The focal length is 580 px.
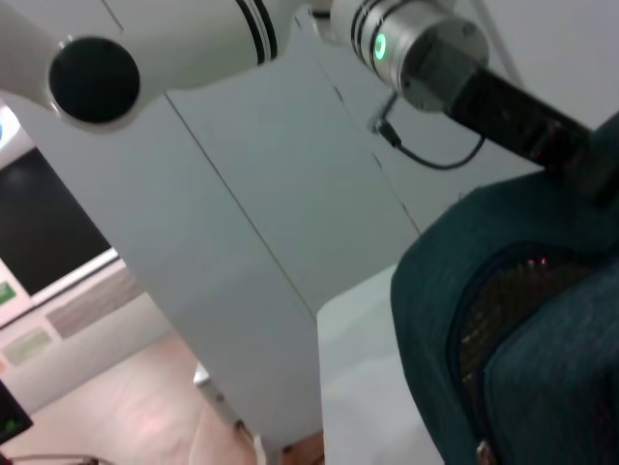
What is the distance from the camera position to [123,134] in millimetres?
1449

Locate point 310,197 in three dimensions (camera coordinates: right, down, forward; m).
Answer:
(-0.012, -0.096, 1.498)

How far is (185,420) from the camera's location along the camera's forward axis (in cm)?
238.1

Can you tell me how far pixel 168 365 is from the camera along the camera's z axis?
2.997 m

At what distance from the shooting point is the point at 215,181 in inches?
58.59

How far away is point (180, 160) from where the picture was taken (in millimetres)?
1469

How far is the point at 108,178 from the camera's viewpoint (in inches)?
58.62

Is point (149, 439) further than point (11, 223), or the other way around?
point (11, 223)

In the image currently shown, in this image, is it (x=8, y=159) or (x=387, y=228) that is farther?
(x=8, y=159)

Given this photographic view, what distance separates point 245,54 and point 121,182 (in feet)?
3.675

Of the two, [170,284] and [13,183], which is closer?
[170,284]

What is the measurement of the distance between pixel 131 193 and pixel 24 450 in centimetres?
209.5

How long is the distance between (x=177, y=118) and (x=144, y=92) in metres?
1.034

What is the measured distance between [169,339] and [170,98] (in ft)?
7.298

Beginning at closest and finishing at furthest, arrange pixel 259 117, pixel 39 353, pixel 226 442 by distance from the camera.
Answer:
pixel 259 117 → pixel 226 442 → pixel 39 353

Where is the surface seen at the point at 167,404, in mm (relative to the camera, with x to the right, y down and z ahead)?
(-651, 747, 2593)

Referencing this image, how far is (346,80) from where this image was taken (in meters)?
1.394

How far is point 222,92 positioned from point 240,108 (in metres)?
0.054

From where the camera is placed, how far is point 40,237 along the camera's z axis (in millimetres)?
5301

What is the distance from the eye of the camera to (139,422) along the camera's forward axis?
2.575 m

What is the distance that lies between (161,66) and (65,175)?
3.847 feet

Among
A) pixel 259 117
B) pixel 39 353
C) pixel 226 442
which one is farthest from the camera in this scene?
pixel 39 353

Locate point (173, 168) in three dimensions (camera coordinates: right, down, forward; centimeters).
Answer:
(-35.8, -16.7, 147.7)
